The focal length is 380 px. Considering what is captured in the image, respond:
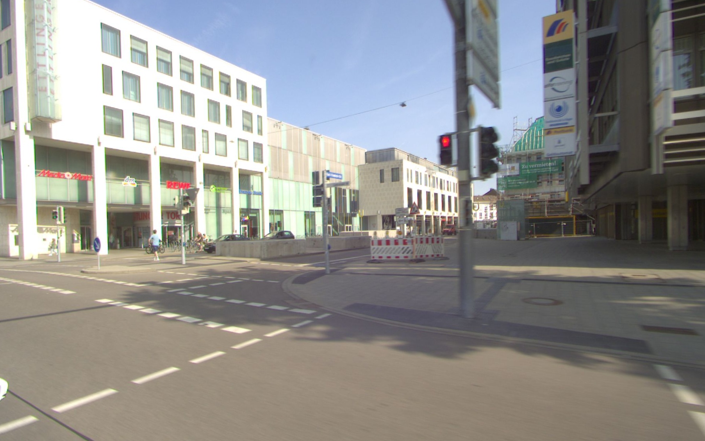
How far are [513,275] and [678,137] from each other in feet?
22.4

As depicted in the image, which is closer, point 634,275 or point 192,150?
point 634,275

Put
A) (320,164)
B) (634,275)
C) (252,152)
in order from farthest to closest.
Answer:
(320,164) > (252,152) > (634,275)

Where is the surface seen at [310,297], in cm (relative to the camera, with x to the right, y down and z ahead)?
(-102, 180, 922)

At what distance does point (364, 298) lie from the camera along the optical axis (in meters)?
8.89

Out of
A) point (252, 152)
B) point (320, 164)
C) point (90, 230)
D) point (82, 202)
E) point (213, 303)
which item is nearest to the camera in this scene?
point (213, 303)

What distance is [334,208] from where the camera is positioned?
7041cm

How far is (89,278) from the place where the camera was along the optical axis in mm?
12884

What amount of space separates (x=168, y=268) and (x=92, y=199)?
2573 cm

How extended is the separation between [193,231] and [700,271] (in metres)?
47.0

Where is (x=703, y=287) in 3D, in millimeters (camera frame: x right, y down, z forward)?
(8182, 1502, 9035)

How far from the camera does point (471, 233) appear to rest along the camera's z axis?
691cm

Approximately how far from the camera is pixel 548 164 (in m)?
59.3

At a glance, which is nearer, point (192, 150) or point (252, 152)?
point (192, 150)

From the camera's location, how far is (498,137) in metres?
6.81

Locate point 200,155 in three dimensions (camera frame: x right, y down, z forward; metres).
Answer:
(-16.72, -6.87, 42.18)

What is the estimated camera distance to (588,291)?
352 inches

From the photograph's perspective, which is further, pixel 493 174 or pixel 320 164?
pixel 320 164

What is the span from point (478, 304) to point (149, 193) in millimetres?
41031

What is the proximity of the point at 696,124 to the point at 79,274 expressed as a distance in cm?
2164

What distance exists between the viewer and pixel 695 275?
10.9 metres

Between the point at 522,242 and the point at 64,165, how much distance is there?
41755 millimetres

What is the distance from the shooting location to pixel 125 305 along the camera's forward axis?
8.27 m
